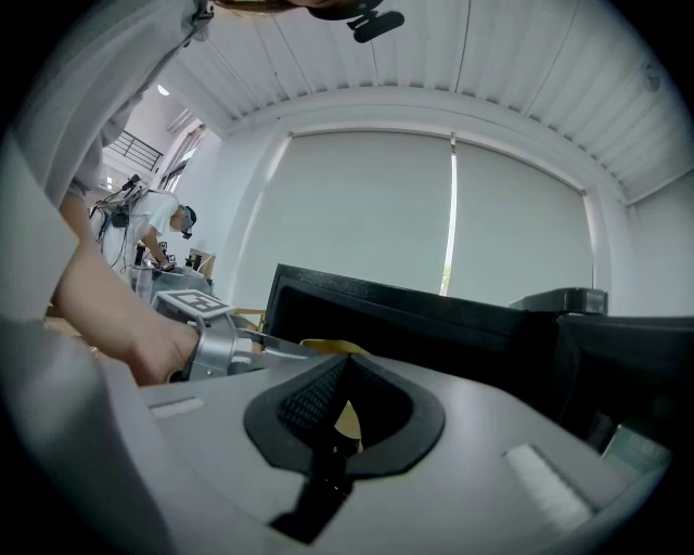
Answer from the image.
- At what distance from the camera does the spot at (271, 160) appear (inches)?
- 57.9 inches
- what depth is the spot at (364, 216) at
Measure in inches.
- 47.3 inches
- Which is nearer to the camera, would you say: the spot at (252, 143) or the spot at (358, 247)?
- the spot at (358, 247)
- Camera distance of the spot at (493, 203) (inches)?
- 38.5 inches
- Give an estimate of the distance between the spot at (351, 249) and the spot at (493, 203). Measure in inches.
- 47.5 inches
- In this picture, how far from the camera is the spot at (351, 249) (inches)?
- 46.8 inches
